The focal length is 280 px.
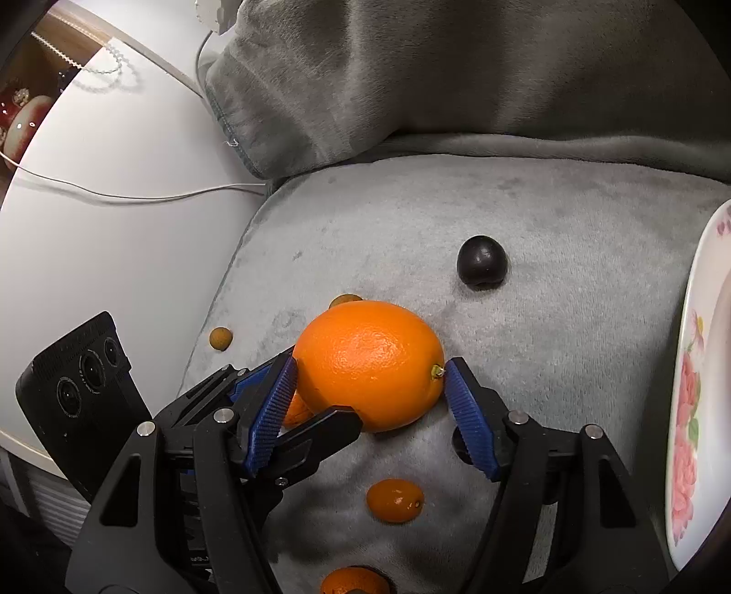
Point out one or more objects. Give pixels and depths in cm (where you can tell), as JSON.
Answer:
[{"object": "small kumquat", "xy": [395, 501], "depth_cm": 10.4}, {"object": "grey blanket", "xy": [571, 238], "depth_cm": 12.0}, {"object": "floral plate", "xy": [695, 398]}]

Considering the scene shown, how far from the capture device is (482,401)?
0.080m

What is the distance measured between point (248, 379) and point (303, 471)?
78mm

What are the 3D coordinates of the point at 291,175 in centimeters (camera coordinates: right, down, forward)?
(-9.9, -14.5, 33.3)

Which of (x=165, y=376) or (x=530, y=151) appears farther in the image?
(x=165, y=376)

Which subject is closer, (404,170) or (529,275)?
(529,275)

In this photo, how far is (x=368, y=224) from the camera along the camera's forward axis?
22.0 centimetres

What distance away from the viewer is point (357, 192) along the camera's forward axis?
0.247m

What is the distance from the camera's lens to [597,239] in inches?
4.32

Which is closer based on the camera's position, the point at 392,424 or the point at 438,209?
the point at 392,424

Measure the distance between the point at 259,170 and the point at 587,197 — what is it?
0.332m

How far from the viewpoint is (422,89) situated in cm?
15.9

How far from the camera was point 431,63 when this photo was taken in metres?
0.133

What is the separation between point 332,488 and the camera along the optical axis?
140mm

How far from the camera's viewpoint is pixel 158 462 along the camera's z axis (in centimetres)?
4.8

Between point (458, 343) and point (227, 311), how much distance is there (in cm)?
27.9

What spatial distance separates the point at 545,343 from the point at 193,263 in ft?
1.299

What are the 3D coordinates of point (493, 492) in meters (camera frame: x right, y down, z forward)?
(0.058, 0.094, 0.094)
